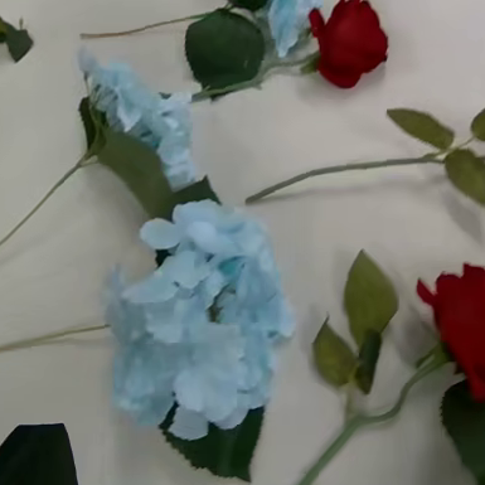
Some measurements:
Would the centre of the photo get closer to the big green leaf at (368, 299) if the big green leaf at (368, 299) were nudged slightly leftward?
A: no
B: yes
B
If someone looked at this image through the back of the sheet, on which side of the red flower at (481, 321) would they see the blue flower at (121, 95), right or left?
A: left
B: right
B
Which way in the image should the blue flower at (121, 95) be dragged so it ends up nearer the red flower at (481, 321), left or right?
A: left
B: right
B
